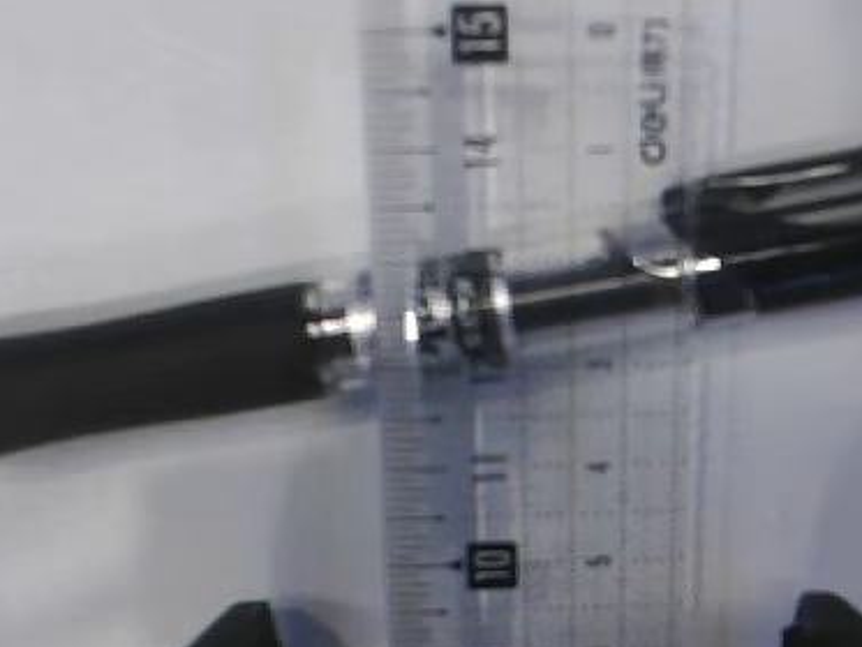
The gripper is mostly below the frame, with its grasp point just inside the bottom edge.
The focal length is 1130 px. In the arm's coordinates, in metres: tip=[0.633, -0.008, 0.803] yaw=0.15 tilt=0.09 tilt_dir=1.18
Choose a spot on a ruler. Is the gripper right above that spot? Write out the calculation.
Ruler: at (551, 79)
Going straight down, the gripper lands at: (527, 630)
Offset right in the picture ≈ 0.003 m
Offset up in the picture ≈ 0.056 m
Picture right, in the arm's axes = (cos(yaw), sin(yaw)) = (cos(0.15), sin(0.15)) = (0.989, 0.149)
Picture up, in the arm's axes = (-sin(yaw), cos(yaw)) = (-0.149, 0.989)
Move = offset right × picture right + offset up × picture up = 0.003 × (0.989, 0.149) + 0.056 × (-0.149, 0.989) = (-0.005, 0.056) m
Goal = tip + move = (0.633, -0.008) + (-0.005, 0.056) = (0.628, 0.048) m
Distance to move = √((-0.005)² + 0.056²) = 0.056 m
Lined up (within 0.02 m)? 0.056 ≥ 0.02, so no
